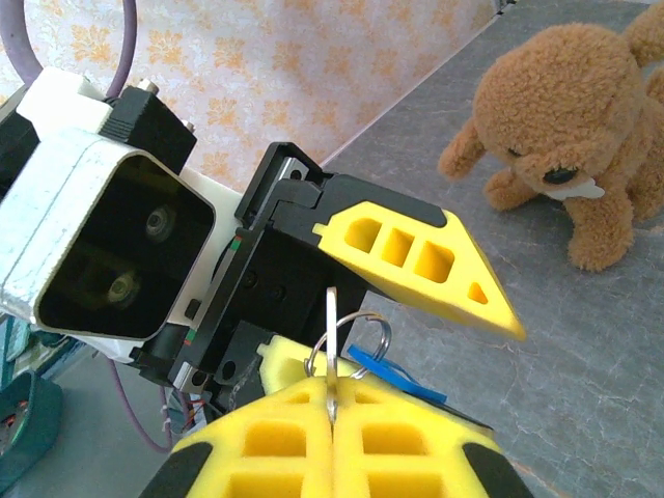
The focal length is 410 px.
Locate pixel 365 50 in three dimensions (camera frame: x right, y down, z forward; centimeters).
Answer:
(5.3, -34.8, 71.9)

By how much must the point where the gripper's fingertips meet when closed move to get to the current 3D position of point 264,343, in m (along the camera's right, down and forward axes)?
(-0.023, -0.004, 0.034)

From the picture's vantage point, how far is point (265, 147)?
74.7cm

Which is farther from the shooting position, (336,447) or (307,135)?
(307,135)

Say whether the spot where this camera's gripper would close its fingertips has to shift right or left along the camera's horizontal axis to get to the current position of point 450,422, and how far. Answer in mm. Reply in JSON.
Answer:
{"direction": "right", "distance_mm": 20}

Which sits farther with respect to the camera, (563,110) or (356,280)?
(563,110)

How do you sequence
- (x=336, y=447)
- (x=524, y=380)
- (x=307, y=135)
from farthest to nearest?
(x=307, y=135)
(x=524, y=380)
(x=336, y=447)

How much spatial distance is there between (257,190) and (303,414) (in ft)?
0.329

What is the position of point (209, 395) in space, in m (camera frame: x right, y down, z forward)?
(-0.048, 0.056, 0.151)

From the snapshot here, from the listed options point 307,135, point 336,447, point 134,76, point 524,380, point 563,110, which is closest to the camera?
point 336,447

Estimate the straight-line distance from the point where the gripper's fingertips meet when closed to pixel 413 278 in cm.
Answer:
4.1

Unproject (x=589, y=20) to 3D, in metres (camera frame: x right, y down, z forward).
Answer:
(0.368, -0.327, 0.583)

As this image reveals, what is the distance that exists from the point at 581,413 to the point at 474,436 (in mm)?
343

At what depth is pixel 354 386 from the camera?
0.279ft

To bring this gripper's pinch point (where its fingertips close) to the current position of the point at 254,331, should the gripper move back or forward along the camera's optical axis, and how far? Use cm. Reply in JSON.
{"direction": "forward", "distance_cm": 3.9}

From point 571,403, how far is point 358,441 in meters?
0.356

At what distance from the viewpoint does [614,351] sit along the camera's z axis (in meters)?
0.347

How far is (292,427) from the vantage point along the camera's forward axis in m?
0.072

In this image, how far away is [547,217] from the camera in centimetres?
44.8

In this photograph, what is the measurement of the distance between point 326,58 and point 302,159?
613mm

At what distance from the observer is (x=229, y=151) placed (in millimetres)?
724

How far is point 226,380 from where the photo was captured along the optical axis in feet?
0.431

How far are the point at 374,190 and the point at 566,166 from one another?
0.746ft

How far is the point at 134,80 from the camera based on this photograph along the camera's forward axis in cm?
60.1

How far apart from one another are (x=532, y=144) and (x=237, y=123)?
52.9 centimetres

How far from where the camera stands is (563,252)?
0.417 meters
